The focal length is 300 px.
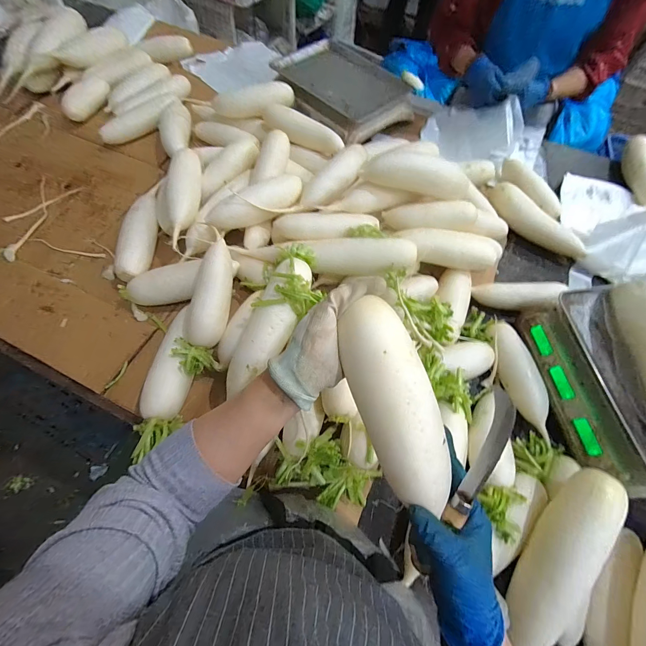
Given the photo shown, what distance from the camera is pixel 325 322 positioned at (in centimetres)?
29.6

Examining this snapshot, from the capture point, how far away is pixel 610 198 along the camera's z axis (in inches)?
32.27

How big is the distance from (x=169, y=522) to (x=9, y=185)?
96.5 cm

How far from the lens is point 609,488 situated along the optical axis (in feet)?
1.322

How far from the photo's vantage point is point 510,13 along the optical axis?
78.6 cm

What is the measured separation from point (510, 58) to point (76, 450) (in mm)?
2226

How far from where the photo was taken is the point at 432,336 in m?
0.551

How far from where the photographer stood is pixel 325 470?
0.472m

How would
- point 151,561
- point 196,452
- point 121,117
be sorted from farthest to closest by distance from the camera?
point 121,117, point 196,452, point 151,561

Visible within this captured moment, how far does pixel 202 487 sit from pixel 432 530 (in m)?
0.224

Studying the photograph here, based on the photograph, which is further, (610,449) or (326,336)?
(610,449)

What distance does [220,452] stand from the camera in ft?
0.987

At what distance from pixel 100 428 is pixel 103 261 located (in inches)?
46.75

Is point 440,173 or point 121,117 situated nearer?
point 440,173

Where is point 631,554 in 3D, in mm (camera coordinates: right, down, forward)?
(428, 321, 420)

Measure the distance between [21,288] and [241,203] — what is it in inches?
21.01

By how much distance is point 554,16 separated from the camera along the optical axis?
76.2 centimetres

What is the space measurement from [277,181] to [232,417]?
52.5 centimetres

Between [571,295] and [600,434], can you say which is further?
[571,295]

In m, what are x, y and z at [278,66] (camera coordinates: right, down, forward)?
(-0.125, -0.723, 0.856)

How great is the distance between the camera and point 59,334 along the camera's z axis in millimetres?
592

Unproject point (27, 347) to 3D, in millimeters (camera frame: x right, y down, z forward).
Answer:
(-565, 46, 580)

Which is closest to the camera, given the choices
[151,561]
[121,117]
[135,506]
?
[151,561]
